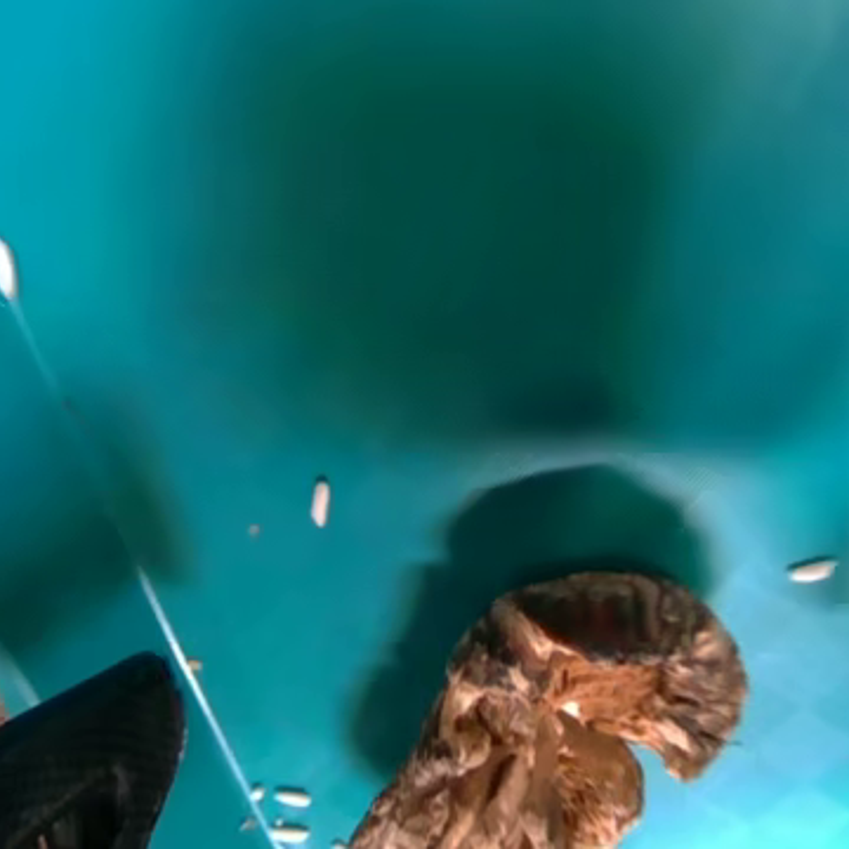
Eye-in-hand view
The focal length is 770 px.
depth reading for the small brown chunk @ <593, 673> - 9.8 centimetres
the small brown chunk @ <593, 673> lateral offset from jaws - 0.8 centimetres to the right
